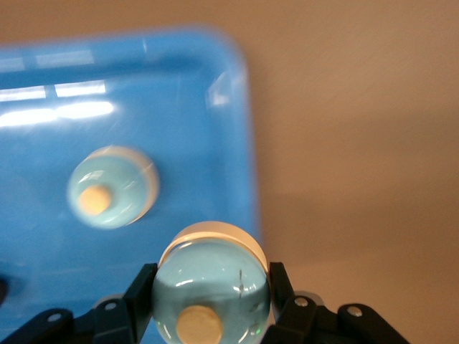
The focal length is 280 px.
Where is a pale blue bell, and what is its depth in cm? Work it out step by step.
Pixel: (211, 287)
Endpoints: (153, 282), (269, 282)
Size in the image = 269 - 153 = 116 px
Real size ≈ 5.5 cm
Depth = focal length * real size / size in the image = 280 * 5.5 / 116 = 13.3 cm
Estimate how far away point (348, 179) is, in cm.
23.5
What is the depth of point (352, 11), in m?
0.210
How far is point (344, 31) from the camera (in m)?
0.212
